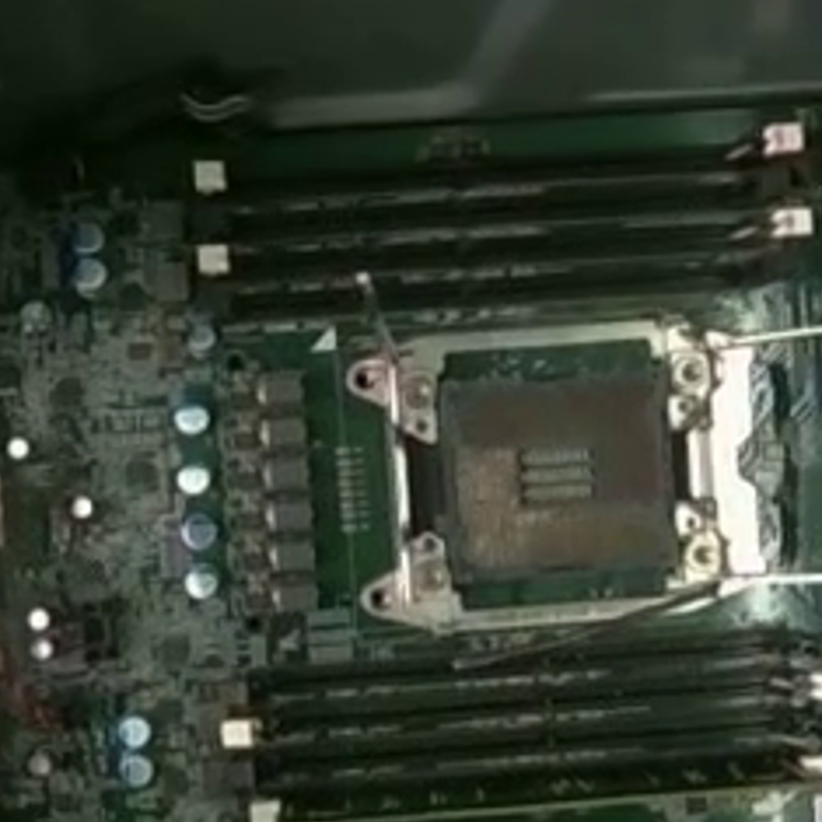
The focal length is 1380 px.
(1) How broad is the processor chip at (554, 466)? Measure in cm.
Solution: 5.8 centimeters
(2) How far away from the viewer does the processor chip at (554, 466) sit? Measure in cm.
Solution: 35.1 centimeters
